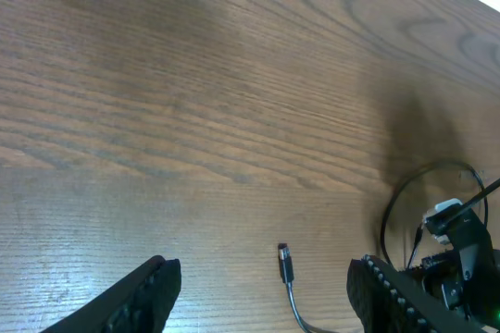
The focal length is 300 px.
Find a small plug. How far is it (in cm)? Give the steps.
Location: (285, 262)
Edge pixels: (282, 243), (288, 282)
Size in pixels = sqrt((288 - 282)**2 + (282 - 243)**2) = 39 px
Physical size ~ 4.7 cm
Distance from the camera = focal length * physical size / size in pixels = 300 * 4.7 / 39 = 36.2 cm
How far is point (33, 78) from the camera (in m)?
0.25
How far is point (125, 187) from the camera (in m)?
0.28
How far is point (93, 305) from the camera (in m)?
0.06
